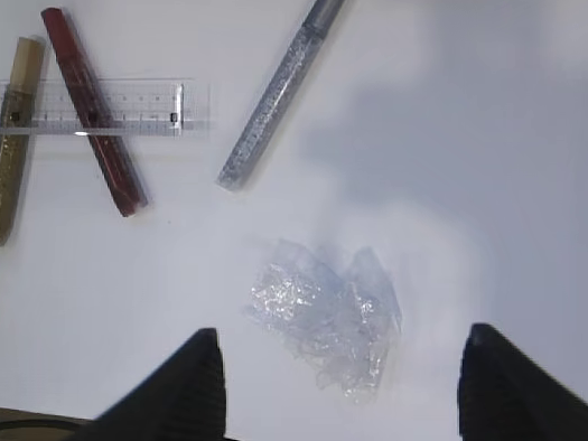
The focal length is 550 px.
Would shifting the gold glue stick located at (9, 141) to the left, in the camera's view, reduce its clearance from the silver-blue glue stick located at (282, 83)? No
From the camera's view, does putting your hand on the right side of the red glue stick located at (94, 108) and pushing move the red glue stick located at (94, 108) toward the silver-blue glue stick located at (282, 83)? No
